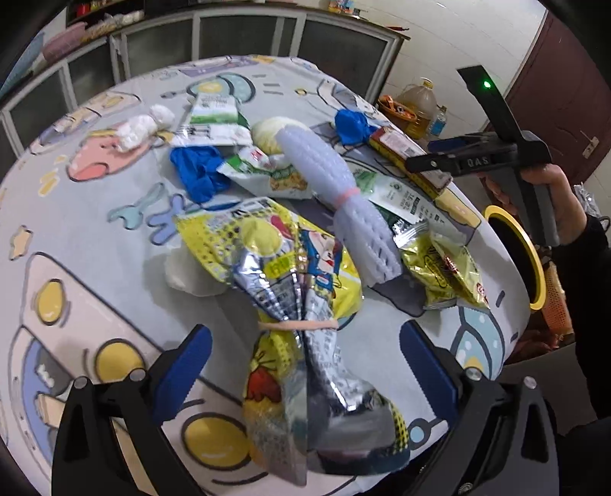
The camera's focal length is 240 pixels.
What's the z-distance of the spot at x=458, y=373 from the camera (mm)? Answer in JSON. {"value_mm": 64}
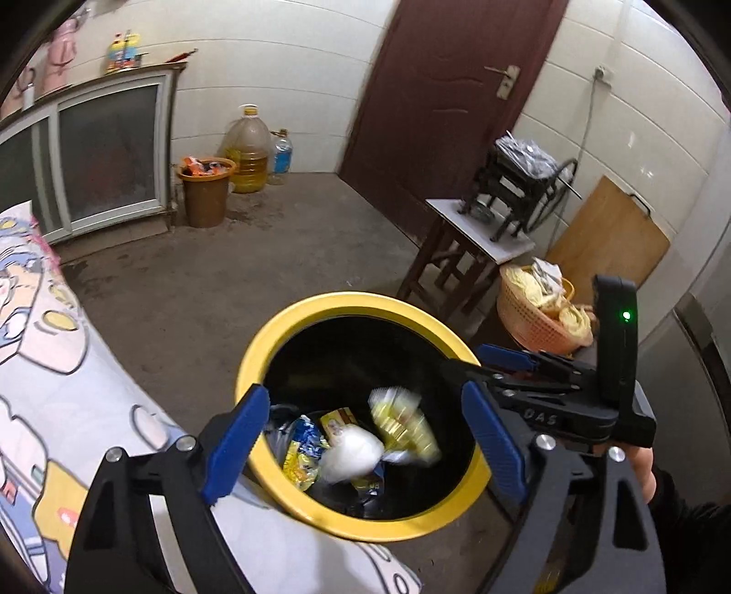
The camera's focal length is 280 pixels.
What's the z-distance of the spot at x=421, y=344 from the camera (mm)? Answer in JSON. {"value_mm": 353}
